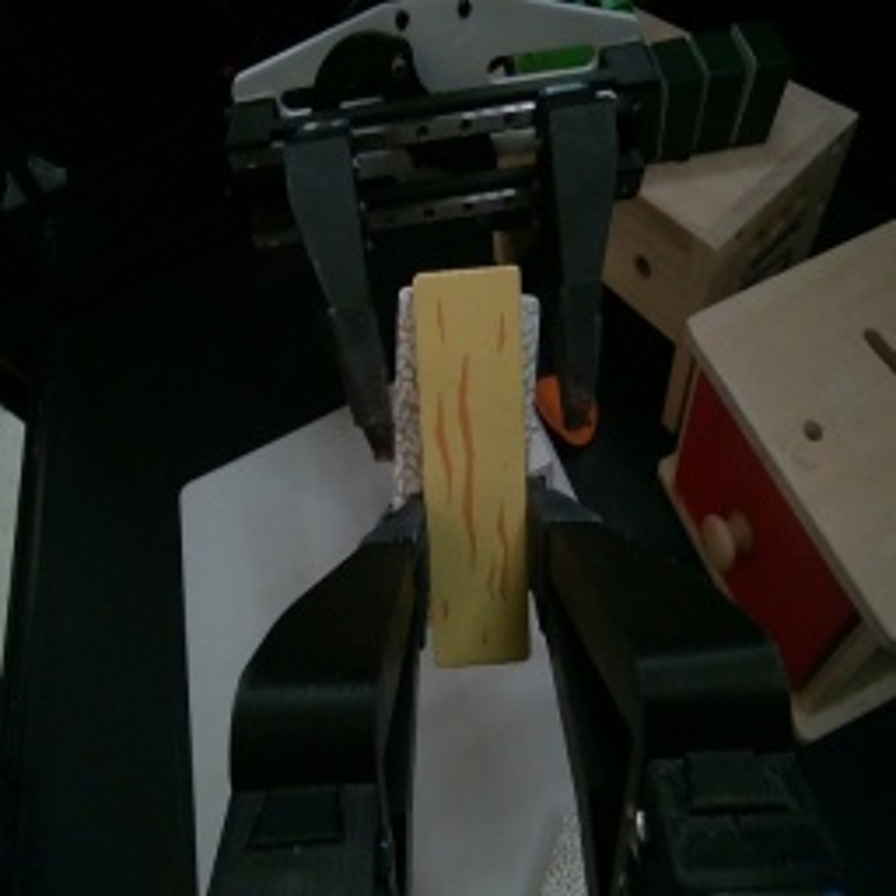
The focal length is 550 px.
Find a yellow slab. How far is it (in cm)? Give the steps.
Position in the image: (463, 323)
Opposite edges: (424, 468), (522, 464)
Size in the image = √((522 − 424)² + (468 − 464)²) = 98 px
Actual size ≈ 2.3 cm
Depth = focal length × actual size / size in the image = 550 × 2.3 / 98 = 12.9 cm
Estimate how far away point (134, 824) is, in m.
0.311
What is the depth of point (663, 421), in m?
0.383
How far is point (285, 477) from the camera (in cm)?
41.3
